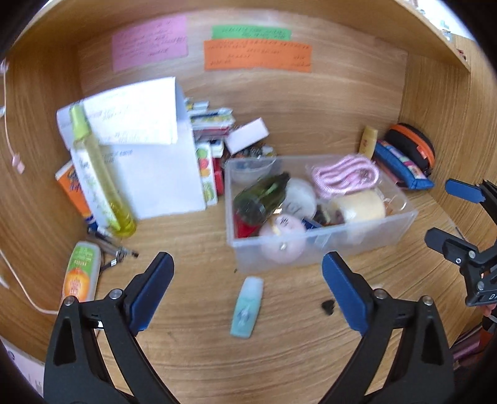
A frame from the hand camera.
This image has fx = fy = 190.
* **the green bottle at (x=257, y=201) span across:** 3.8cm
* **point-to-point distance the tall yellow bottle at (x=121, y=223)–the green bottle at (x=257, y=201):** 22.3cm
* **which farther the green bottle at (x=257, y=201) vs the tall yellow bottle at (x=121, y=223):** The tall yellow bottle
